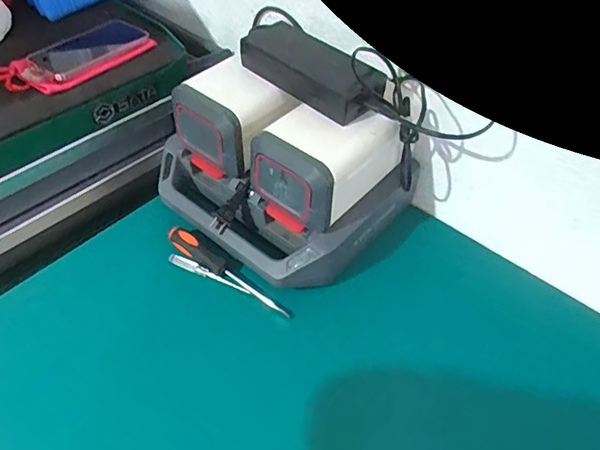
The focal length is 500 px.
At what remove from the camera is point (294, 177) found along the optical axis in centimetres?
52.4

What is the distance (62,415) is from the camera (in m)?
0.509

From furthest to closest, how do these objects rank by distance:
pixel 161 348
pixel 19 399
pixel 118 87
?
pixel 118 87 → pixel 161 348 → pixel 19 399

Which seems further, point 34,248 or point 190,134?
point 34,248

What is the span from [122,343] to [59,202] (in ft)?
0.807

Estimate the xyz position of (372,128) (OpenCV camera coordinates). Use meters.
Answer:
(0.080, -0.106, 0.550)

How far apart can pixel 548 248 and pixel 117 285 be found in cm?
51.7

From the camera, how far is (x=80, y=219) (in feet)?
2.395

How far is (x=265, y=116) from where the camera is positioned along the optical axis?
58.7cm

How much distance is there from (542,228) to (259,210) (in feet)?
1.109

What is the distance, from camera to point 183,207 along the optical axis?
0.654 m

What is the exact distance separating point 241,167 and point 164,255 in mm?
146

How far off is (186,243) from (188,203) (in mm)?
62

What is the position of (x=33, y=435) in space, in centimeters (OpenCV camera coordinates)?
(-26.1, 20.7, 48.9)

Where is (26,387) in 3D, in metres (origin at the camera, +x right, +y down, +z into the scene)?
(-0.282, 0.168, 0.515)

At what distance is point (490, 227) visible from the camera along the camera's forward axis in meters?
0.639

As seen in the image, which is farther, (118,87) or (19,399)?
(118,87)

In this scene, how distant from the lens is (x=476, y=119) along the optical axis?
576mm

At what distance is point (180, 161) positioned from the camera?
65.5cm

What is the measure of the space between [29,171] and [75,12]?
0.317 meters

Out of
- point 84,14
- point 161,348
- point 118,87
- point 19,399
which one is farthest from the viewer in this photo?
point 84,14

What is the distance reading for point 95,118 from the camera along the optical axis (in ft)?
2.124

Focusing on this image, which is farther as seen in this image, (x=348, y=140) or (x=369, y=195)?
(x=369, y=195)
